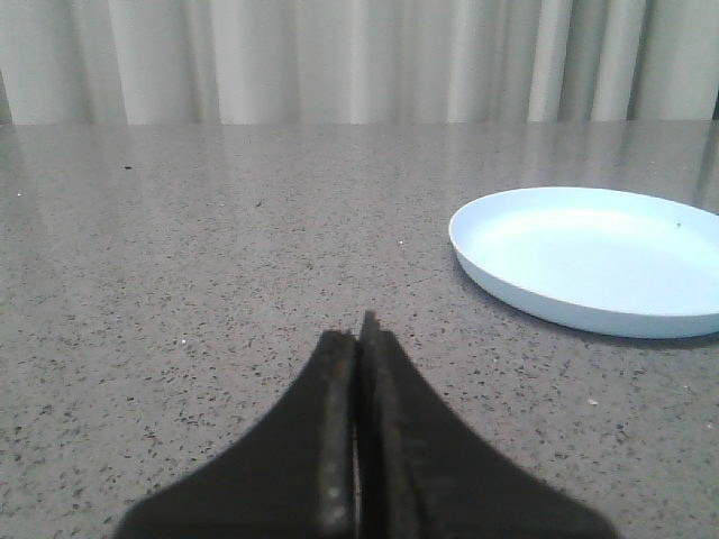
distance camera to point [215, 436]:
214 millimetres
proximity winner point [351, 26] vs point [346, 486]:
point [346, 486]
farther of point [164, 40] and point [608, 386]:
point [164, 40]
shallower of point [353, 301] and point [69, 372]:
point [69, 372]
